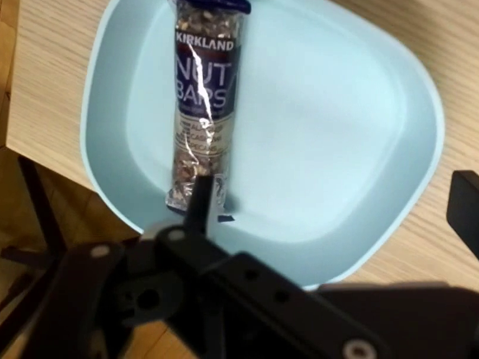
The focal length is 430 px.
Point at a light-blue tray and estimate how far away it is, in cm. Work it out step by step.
Pixel: (338, 138)
Opposite edges: (89, 64), (430, 177)
Span in pixels = √((430 - 89)² + (177 - 64)²) = 359 px
Real span ≈ 19.0 cm
Distance from the camera = focal length · real span / span in pixels = 430 · 19.0 / 359 = 22.8 cm
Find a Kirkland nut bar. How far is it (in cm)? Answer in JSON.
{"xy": [212, 6], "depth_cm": 20.4}
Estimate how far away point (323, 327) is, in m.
0.074
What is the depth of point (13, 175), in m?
1.425
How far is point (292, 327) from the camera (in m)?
0.075
